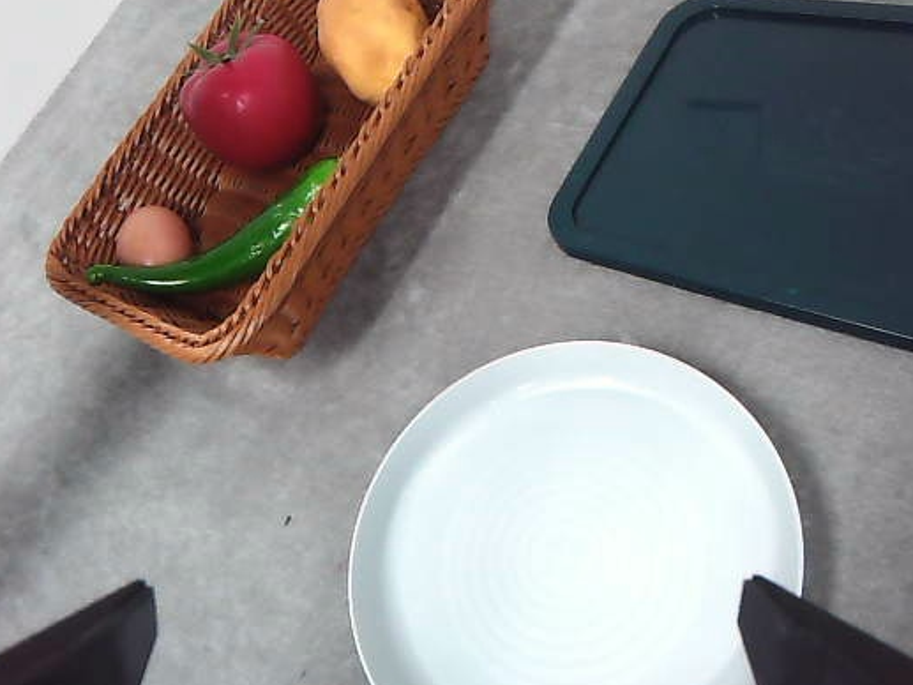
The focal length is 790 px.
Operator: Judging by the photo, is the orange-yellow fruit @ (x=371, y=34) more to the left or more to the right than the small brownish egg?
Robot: Right.
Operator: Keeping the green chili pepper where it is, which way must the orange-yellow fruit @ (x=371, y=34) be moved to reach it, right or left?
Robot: Left.
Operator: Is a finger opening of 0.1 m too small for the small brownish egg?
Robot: No.
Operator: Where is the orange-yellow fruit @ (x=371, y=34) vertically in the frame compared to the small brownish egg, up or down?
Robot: Up.
